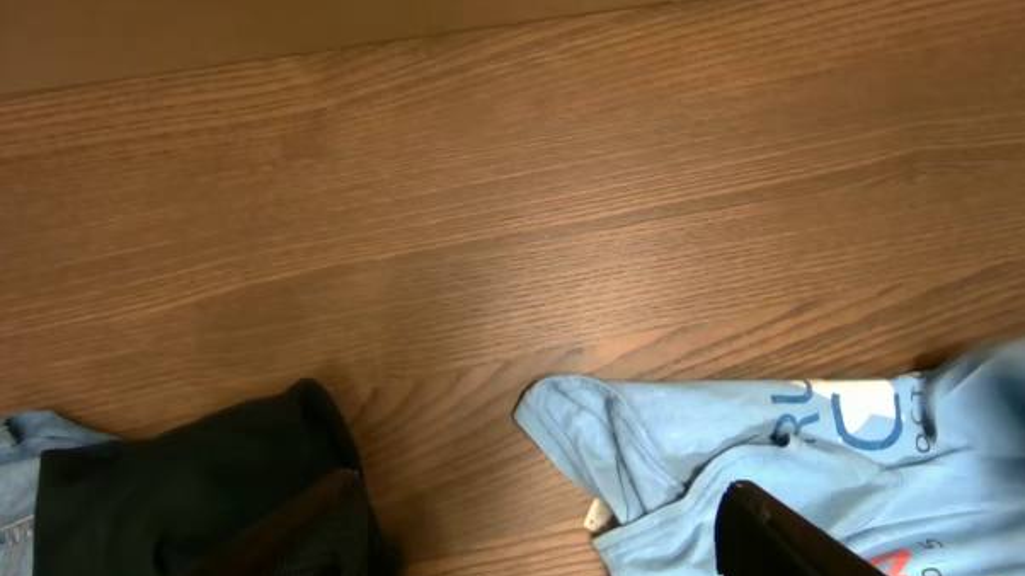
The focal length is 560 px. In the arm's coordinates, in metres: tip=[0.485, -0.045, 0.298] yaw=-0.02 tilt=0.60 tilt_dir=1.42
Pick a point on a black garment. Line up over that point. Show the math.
Black garment: pixel (148, 501)
Spot straight below the gripper: (504, 411)
Gap right in the image: about -0.173 m
Gap up in the image: about -0.039 m
Image right, in the arm's axes = (cos(yaw), sin(yaw)) = (cos(-0.02), sin(-0.02)) = (1.000, -0.020)
Image up, in the arm's axes = (-sin(yaw), cos(yaw)) = (0.020, 1.000)
Move = gap right * image right + gap up * image up = -0.173 * (1.000, -0.020) + (-0.039) * (0.020, 1.000) = (-0.174, -0.036) m
New position = tip + move = (0.485, -0.045) + (-0.174, -0.036) = (0.311, -0.081) m
Length of the move = sqrt((-0.174)^2 + (-0.036)^2) = 0.178 m
Lined up before moving (within 0.02 m)? 0.178 >= 0.02, so no
